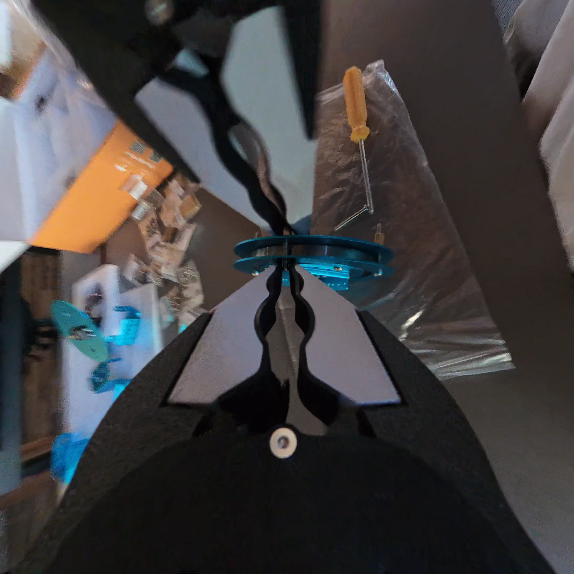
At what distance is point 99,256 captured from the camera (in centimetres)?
44.7

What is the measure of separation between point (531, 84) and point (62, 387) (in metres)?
0.776

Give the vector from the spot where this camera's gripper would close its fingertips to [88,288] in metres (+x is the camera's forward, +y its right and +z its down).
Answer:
(0.275, -0.352, 0.017)

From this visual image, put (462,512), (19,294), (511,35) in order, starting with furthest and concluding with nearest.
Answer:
1. (19,294)
2. (511,35)
3. (462,512)

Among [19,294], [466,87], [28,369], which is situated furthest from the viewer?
[28,369]

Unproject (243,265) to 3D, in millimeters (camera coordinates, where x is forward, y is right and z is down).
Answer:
(162, -29, -14)

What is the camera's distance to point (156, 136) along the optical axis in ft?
0.357

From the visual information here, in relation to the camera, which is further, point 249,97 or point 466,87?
point 466,87

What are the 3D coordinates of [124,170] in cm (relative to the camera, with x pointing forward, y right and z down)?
(33.3, -22.5, -16.1)

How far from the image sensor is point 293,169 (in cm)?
11.2

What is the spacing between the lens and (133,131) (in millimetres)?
109

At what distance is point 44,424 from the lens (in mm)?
2106

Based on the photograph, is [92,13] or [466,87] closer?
[92,13]

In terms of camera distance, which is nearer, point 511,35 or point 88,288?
point 511,35

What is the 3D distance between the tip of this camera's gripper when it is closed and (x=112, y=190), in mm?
352

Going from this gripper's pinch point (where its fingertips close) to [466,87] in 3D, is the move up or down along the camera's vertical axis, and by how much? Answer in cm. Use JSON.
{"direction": "up", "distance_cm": 15.4}

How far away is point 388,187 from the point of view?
22.5 cm

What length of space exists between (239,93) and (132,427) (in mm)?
114

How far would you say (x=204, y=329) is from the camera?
86 mm

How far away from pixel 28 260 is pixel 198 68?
9.554ft

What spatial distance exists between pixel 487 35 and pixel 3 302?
4.637ft

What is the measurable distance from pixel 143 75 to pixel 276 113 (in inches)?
2.04

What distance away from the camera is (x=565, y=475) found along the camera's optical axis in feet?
0.527

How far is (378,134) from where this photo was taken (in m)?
0.232

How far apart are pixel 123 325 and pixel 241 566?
39.2 cm

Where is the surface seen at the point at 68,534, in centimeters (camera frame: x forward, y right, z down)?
(4.2, -3.8, 4.3)

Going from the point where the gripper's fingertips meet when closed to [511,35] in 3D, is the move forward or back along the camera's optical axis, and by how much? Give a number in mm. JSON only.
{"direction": "forward", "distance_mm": 120}
